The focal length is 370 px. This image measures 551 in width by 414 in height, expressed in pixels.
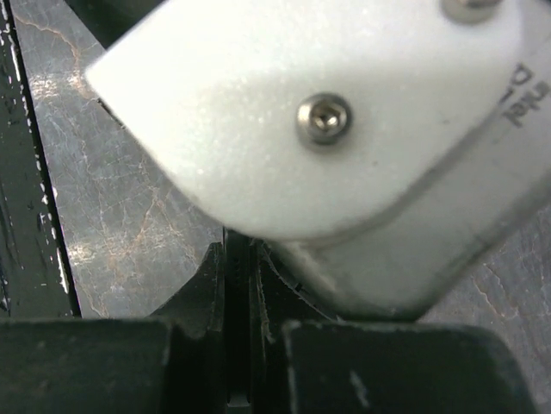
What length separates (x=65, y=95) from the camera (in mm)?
335

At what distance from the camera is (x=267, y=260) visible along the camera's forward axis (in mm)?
122

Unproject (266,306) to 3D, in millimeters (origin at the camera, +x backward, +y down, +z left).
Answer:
(-85, 23, 2)

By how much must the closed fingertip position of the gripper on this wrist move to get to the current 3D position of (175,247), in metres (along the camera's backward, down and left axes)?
(-0.218, 0.024, 0.086)

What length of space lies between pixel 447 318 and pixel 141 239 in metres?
0.34

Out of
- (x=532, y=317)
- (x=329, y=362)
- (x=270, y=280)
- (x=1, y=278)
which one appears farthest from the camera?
(x=532, y=317)

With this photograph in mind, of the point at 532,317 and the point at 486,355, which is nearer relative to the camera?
the point at 486,355

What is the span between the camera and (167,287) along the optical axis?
1.216 feet

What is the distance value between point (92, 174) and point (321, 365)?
36.6cm

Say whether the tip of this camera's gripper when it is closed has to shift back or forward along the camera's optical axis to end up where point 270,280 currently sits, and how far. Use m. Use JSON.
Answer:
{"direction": "back", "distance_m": 0.046}

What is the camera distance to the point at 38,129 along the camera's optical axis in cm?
33.7

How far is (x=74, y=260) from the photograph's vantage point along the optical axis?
1.160 ft

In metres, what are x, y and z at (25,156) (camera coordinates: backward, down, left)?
(-0.335, -0.048, 0.239)

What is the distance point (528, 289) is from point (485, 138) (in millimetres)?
473

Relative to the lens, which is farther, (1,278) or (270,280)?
(1,278)

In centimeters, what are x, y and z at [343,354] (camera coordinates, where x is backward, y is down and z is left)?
(-3.3, 1.3, -0.6)

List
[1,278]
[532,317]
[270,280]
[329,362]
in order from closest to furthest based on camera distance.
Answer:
[329,362]
[270,280]
[1,278]
[532,317]

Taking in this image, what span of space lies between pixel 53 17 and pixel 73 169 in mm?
140

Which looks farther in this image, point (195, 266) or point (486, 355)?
point (195, 266)

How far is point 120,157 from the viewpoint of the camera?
1.145ft

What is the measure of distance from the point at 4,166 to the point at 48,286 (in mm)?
125

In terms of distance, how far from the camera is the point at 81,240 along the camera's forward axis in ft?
1.16

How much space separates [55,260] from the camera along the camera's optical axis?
0.35 m

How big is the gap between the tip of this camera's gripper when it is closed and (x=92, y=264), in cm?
27.0

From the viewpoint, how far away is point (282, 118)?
4.2 cm

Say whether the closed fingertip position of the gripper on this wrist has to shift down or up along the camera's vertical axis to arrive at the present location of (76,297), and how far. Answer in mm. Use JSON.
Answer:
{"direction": "down", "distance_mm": 74}
